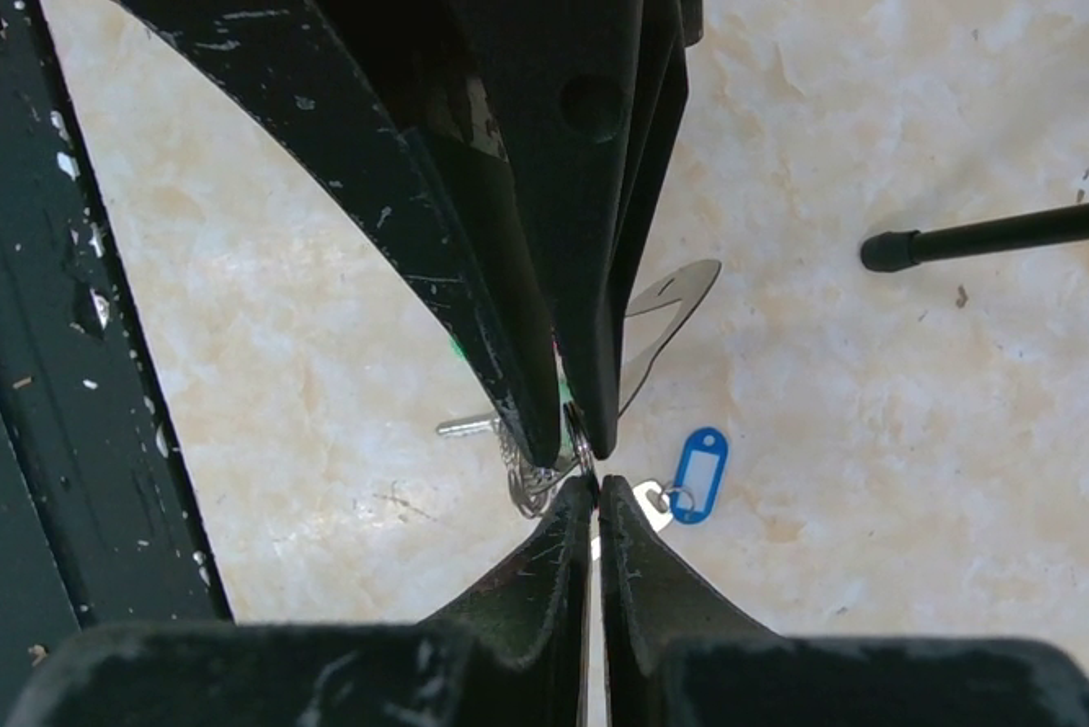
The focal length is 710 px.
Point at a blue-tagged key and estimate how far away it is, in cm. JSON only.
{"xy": [706, 445], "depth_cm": 34.7}
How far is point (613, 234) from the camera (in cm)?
10.4
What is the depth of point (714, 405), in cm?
34.5
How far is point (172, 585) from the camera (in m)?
0.339
